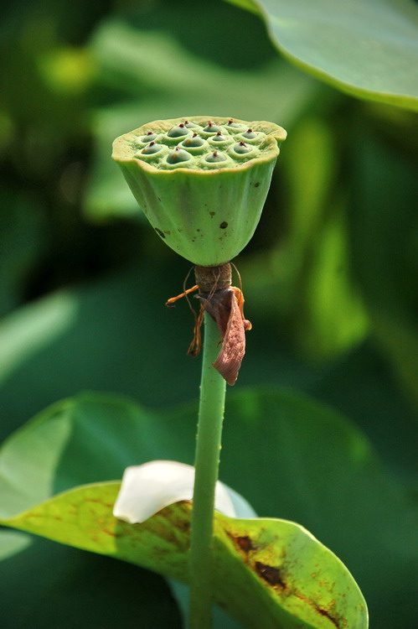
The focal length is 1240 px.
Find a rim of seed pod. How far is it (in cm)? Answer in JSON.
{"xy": [219, 124], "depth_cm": 63.7}
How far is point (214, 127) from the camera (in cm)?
62.7
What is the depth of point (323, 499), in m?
0.92
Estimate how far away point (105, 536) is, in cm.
75.8
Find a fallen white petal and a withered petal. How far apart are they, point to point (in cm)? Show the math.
Fallen white petal: at (168, 491), depth ≈ 72.2 cm
Withered petal: at (232, 345), depth ≈ 61.6 cm
Offset in the image plane ≈ 9.5 cm
Depth offset = 72.2 - 61.6 = 10.6 cm
Total distance = √(offset in the image plane² + depth offset²) = √(9.5² + 10.6²) = 14.2 cm
